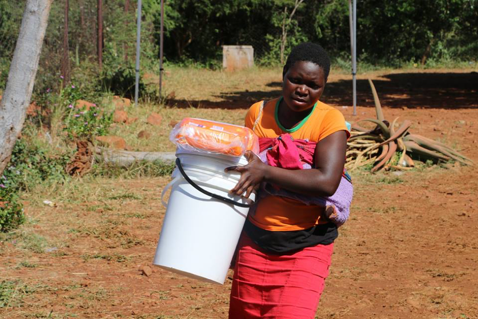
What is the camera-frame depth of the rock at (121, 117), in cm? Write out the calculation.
Opposite edges: (112, 116), (127, 116)
Actual size parallel to the image plane ≈ 22.6 cm
Size in the image = 127 − 112 = 15 px
Focal length ≈ 1170 px
Distance from the camera = focal length × actual size / size in the image = 1170 × 22.6 / 15 = 1762.8 cm
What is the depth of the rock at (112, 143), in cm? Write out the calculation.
Opposite edges: (96, 140), (126, 143)
Actual size parallel to the image plane ≈ 35.8 cm
Size in the image = √((126 − 96)² + (143 − 140)²) = 30 px
Distance from the camera = focal length × actual size / size in the image = 1170 × 35.8 / 30 = 1396.2 cm
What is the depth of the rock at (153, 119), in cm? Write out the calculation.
Opposite edges: (146, 119), (162, 119)
Actual size parallel to the image plane ≈ 24.3 cm
Size in the image = 162 − 146 = 16 px
Distance from the camera = focal length × actual size / size in the image = 1170 × 24.3 / 16 = 1776.9 cm
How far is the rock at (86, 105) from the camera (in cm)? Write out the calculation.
Opposite edges: (76, 100), (95, 106)
Actual size parallel to the image plane ≈ 28.3 cm
Size in the image = √((95 − 76)² + (106 − 100)²) = 20 px
Distance from the camera = focal length × actual size / size in the image = 1170 × 28.3 / 20 = 1655.5 cm
